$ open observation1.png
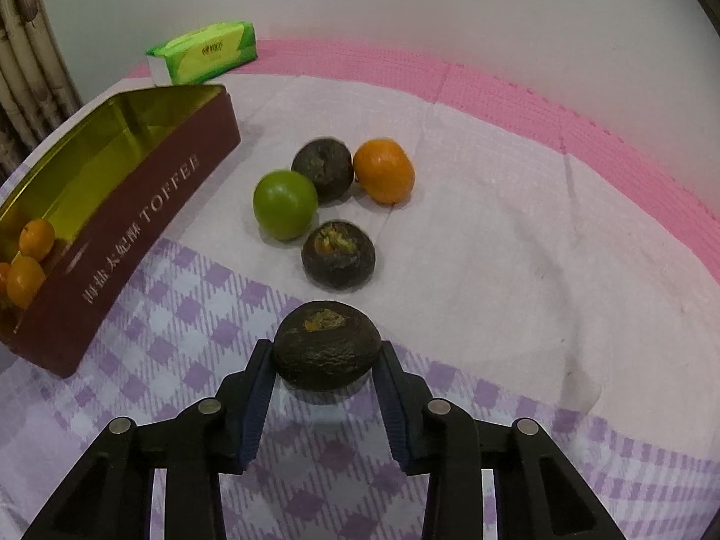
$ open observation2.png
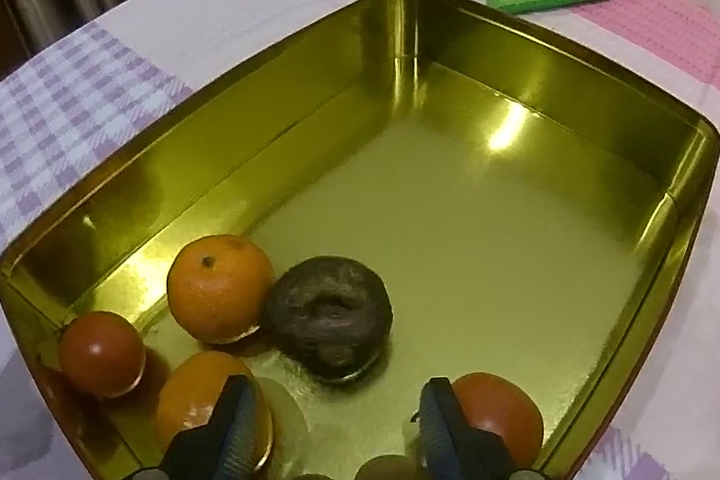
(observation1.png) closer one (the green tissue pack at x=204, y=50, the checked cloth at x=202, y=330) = The checked cloth
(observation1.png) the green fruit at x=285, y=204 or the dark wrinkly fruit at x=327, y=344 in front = The dark wrinkly fruit
